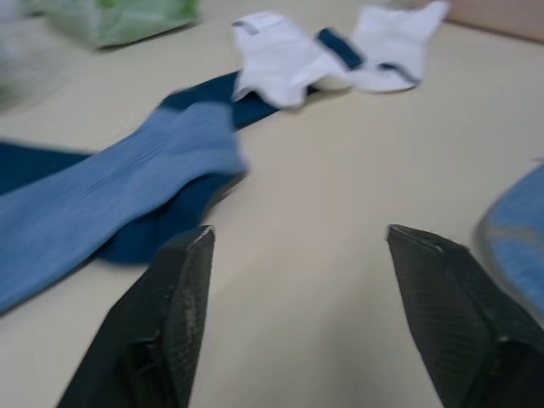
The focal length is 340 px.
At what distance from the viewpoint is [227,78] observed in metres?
0.301

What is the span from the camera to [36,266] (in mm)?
163

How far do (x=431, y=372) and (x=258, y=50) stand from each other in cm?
32.8

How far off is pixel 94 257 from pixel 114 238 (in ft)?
0.043

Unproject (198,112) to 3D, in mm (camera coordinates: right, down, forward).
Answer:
(-51, -65, 237)

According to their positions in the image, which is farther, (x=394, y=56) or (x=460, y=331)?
(x=394, y=56)

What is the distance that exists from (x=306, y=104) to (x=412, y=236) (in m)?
0.208

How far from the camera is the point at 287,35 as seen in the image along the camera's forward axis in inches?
14.27

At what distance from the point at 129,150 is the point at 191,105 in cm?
5.7

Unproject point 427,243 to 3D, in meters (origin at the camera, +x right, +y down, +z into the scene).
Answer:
(0.035, 0.009, 0.076)

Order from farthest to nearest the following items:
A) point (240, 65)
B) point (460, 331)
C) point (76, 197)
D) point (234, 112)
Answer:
1. point (240, 65)
2. point (234, 112)
3. point (76, 197)
4. point (460, 331)

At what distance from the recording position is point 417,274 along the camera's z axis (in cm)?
7.9

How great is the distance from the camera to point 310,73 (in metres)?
0.285

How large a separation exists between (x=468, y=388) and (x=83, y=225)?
182 mm

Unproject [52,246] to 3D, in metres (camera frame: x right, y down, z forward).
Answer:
(-0.112, 0.021, 0.171)

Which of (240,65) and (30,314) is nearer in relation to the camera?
(30,314)

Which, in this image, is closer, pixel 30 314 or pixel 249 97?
pixel 30 314

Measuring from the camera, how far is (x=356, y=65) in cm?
30.6

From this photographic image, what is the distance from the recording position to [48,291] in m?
0.157

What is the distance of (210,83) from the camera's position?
29.4 cm

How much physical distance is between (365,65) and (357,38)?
69 millimetres

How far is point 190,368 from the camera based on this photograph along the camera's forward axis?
0.068 m

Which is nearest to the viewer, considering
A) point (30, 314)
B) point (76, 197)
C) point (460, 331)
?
point (460, 331)
